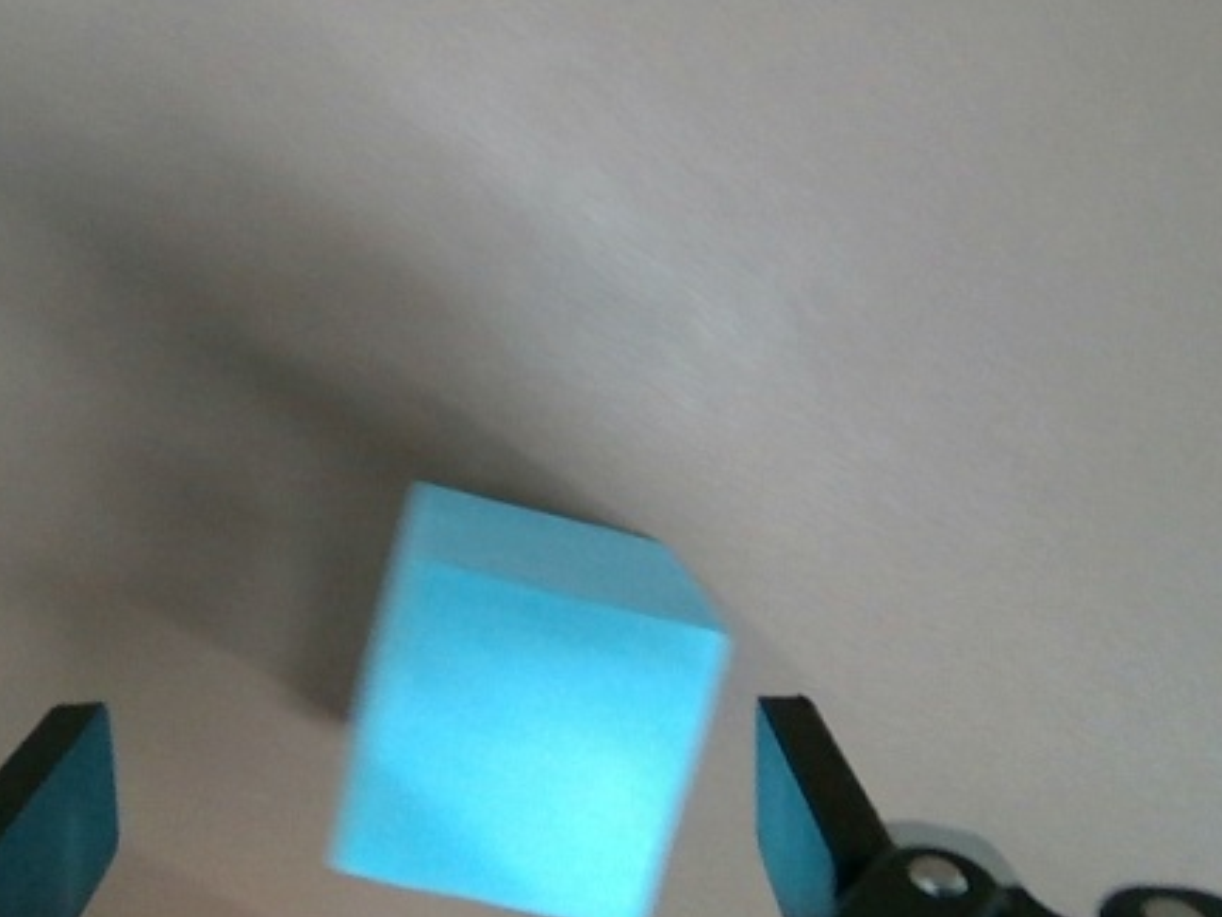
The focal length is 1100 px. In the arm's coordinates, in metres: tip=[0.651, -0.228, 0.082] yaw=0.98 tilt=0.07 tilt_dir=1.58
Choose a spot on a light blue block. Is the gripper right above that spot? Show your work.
Light blue block: pixel (544, 658)
Where the gripper would land: (438, 660)
Error right in the image ≈ 0.019 m
Error up in the image ≈ -0.001 m
Image right, in the arm's axes = (cos(yaw), sin(yaw)) = (cos(0.98), sin(0.98)) = (0.557, 0.830)
Image up, in the arm's axes = (-sin(yaw), cos(yaw)) = (-0.830, 0.557)
Move = error right × image right + error up × image up = 0.019 × (0.557, 0.830) + (-0.001) × (-0.830, 0.557) = (0.011, 0.015) m
Goal = tip + move = (0.651, -0.228) + (0.011, 0.015) = (0.662, -0.213) m
Distance to move = √(0.011² + 0.015²) = 0.019 m
Lined up (within 0.02 m)? 0.019 < 0.02, so yes
